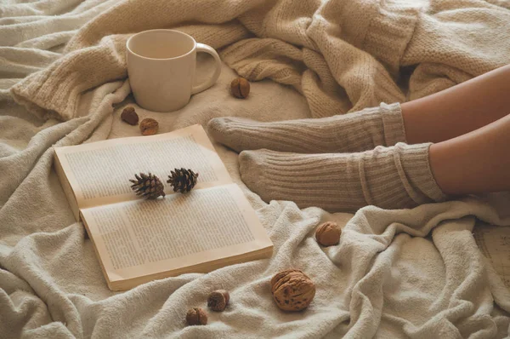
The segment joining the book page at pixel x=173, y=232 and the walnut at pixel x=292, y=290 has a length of 153mm.
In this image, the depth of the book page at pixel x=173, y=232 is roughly 1067mm.
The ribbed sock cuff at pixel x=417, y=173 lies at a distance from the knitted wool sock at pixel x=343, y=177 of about 87mm.
